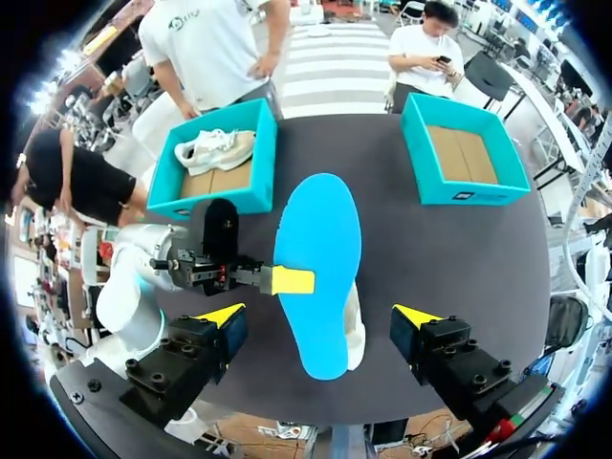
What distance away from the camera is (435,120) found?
511 mm

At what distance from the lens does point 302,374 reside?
0.441 meters

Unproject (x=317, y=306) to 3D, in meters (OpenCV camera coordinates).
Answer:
(-0.002, 0.072, 0.194)

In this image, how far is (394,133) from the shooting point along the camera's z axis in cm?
54.9

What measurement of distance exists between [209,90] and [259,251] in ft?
2.235

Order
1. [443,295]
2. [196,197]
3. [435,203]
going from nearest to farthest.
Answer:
[196,197] → [443,295] → [435,203]

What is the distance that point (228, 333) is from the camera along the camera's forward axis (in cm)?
7.6

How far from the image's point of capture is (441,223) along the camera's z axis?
0.483 meters

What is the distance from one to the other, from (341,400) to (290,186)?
616 mm

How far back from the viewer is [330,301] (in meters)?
0.192

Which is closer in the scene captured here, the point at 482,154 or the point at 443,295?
the point at 443,295

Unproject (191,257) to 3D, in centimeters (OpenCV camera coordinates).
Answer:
(-13.6, 2.4, 18.3)

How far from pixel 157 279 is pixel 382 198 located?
520 mm

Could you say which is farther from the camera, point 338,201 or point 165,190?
point 165,190

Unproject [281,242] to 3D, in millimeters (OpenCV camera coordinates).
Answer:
(-39, 7, 203)

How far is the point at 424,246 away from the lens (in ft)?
1.564

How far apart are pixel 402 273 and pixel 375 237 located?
4.47 inches

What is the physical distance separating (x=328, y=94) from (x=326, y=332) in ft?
6.425

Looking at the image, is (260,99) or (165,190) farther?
(165,190)

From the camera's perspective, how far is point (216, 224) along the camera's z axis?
20.2cm

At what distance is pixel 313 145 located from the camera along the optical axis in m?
0.562

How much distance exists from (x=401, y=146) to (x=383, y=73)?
73.24 inches

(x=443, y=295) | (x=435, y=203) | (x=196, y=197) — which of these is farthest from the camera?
(x=435, y=203)
